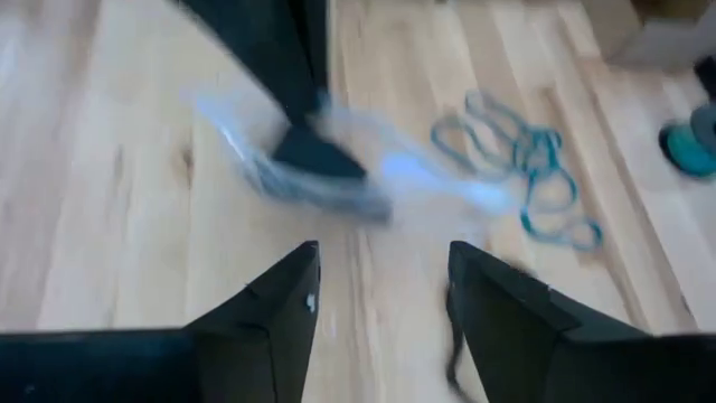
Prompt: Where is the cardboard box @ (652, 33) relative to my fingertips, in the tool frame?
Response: 11.1 in to the right, 3.3 in up, 11.7 in forward

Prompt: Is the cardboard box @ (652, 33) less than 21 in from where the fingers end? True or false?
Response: True

